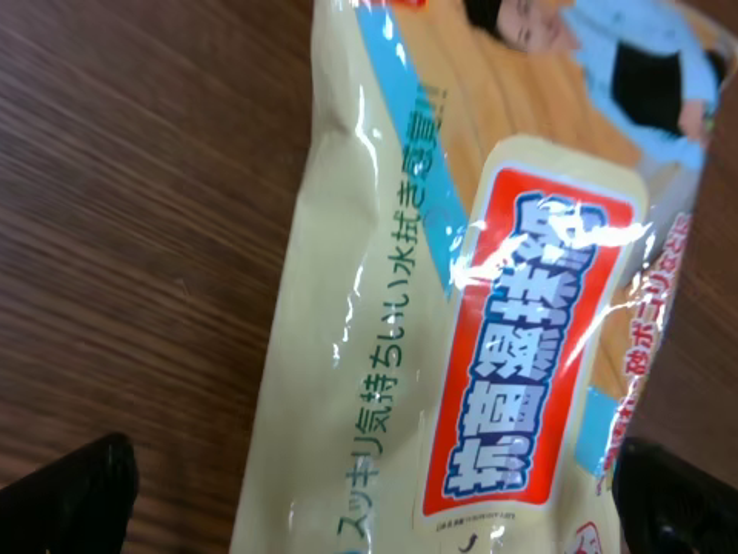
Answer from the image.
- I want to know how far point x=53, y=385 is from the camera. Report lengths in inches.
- about 4.5 inches
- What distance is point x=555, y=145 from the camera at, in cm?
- about 12.0 centimeters
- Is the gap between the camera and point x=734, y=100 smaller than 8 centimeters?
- no
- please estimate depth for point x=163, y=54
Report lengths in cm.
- about 12.1 centimeters
